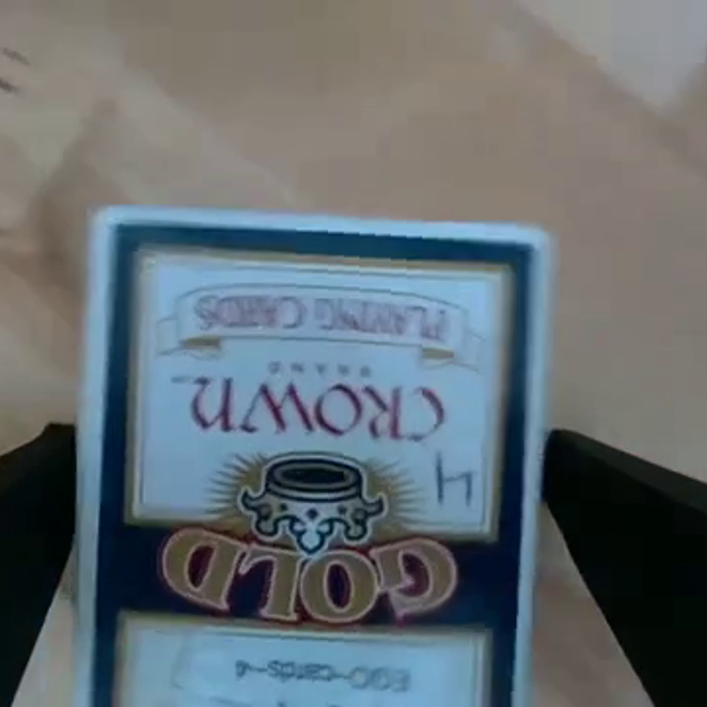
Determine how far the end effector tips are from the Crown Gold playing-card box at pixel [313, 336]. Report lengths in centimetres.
3.4 centimeters.

